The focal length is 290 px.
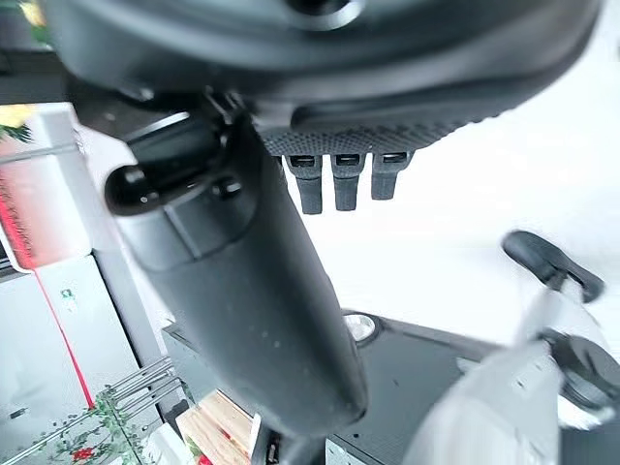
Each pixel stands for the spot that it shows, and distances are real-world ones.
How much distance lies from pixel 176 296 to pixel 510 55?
72mm

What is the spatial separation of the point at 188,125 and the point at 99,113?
0.58 inches

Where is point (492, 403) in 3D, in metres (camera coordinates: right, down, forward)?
(0.108, 0.096, 0.170)

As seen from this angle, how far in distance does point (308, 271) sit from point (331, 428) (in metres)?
0.048

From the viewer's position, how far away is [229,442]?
819 millimetres

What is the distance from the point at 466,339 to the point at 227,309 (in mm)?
810

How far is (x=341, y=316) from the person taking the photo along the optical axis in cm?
8.3

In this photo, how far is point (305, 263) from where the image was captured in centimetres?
7.0

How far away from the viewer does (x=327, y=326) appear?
0.247 ft

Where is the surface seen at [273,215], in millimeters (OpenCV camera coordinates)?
(-8, -5, 62)

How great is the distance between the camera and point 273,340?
66 millimetres

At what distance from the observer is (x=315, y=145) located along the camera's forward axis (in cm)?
8.4

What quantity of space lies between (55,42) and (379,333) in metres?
0.928

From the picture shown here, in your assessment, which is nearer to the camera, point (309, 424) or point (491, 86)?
point (491, 86)

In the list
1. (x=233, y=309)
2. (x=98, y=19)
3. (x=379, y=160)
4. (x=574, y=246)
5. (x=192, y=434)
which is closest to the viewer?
(x=98, y=19)

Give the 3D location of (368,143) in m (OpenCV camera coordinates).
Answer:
(0.016, -0.026, 0.079)

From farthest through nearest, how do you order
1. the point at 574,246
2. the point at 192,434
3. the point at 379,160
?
the point at 192,434, the point at 574,246, the point at 379,160

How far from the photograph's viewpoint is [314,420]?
79mm

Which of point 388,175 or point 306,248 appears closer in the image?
point 306,248

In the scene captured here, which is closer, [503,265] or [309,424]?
[309,424]

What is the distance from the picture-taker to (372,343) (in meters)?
0.850

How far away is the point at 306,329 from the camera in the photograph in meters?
0.070

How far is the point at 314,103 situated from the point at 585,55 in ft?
2.016
